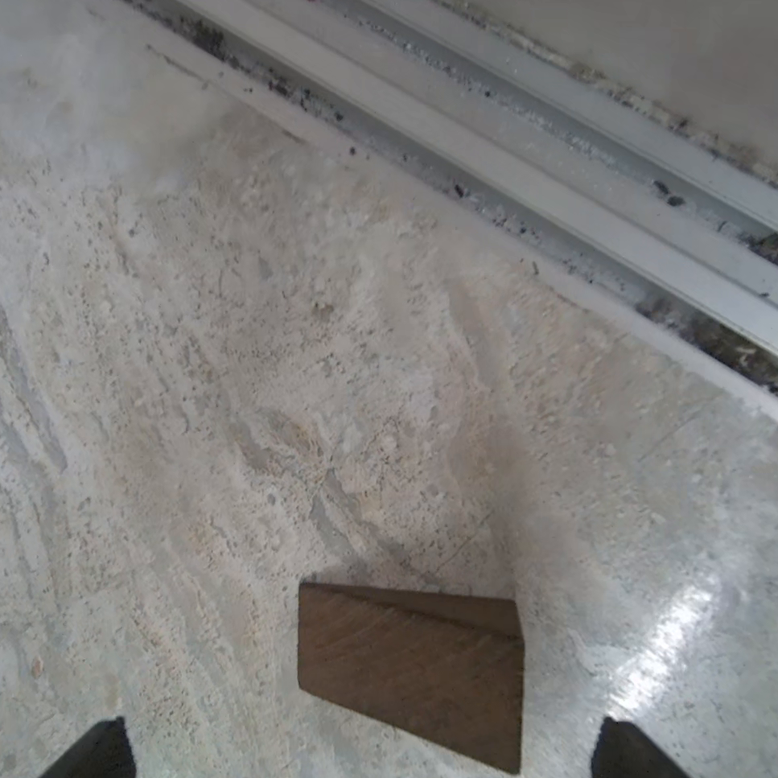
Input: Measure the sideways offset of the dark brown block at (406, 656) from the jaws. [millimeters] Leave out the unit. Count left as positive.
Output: -13
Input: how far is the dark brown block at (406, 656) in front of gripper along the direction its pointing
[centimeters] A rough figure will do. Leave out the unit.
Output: 4
